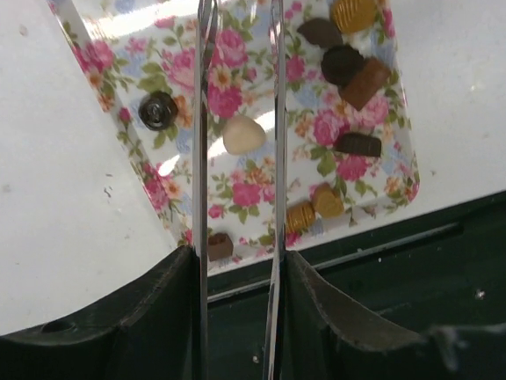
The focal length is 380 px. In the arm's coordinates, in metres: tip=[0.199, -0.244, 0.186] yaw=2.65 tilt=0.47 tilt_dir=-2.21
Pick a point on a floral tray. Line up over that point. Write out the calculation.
Floral tray: pixel (128, 32)
Going straight down, the gripper lands at: (232, 151)
Offset right in the image ≈ -0.071 m
Offset up in the image ≈ 0.084 m
Image right, in the arm's axes = (cos(yaw), sin(yaw)) = (cos(2.65), sin(2.65)) = (-0.882, 0.472)
Image up, in the arm's axes = (-sin(yaw), cos(yaw)) = (-0.472, -0.882)
Move = offset right * image right + offset up * image up = -0.071 * (-0.882, 0.472) + 0.084 * (-0.472, -0.882) = (0.023, -0.108) m
Target = tip + move = (0.199, -0.244) + (0.023, -0.108) = (0.222, -0.352) m
Length of the move = sqrt(0.023^2 + (-0.108)^2) = 0.110 m
Lined up before moving (within 0.02 m)? 0.110 >= 0.02, so no
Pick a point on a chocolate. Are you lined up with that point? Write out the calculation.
Chocolate: pixel (369, 81)
Going straight down, the gripper lands at: (232, 151)
Offset right in the image ≈ 0.100 m
Offset up in the image ≈ 0.052 m
Image right, in the arm's axes = (cos(yaw), sin(yaw)) = (cos(2.65), sin(2.65)) = (-0.882, 0.472)
Image up, in the arm's axes = (-sin(yaw), cos(yaw)) = (-0.472, -0.882)
Move = offset right * image right + offset up * image up = 0.100 * (-0.882, 0.472) + 0.052 * (-0.472, -0.882) = (-0.113, 0.001) m
Target = tip + move = (0.199, -0.244) + (-0.113, 0.001) = (0.086, -0.243) m
Length of the move = sqrt((-0.113)^2 + 0.001^2) = 0.113 m
Lined up (within 0.02 m)? 0.113 >= 0.02, so no
